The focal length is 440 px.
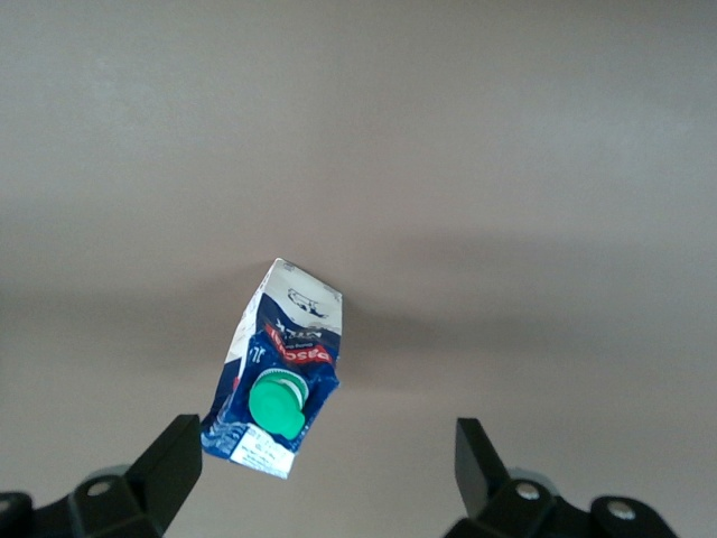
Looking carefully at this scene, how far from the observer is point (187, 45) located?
14.73 inches

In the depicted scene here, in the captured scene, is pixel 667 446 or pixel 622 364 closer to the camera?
pixel 622 364

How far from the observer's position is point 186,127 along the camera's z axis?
39.0cm

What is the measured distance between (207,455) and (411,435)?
8.92 inches

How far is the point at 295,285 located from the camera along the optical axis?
38.6 centimetres

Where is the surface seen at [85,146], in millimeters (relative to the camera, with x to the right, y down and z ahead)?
(-250, -113, 390)

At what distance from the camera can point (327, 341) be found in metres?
0.312

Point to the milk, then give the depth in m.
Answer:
(273, 374), 0.250 m

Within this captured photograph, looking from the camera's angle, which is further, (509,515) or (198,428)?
(198,428)

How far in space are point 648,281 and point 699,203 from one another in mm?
91

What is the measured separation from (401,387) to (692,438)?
35.6 centimetres

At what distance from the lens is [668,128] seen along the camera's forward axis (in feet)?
1.359

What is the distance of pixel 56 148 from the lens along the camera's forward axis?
1.276 ft

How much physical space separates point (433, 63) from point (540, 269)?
0.745ft

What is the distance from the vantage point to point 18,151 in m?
0.388

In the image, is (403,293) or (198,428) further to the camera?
(403,293)

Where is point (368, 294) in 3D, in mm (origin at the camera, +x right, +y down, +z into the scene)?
(7, 24, 439)

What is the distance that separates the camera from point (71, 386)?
446mm
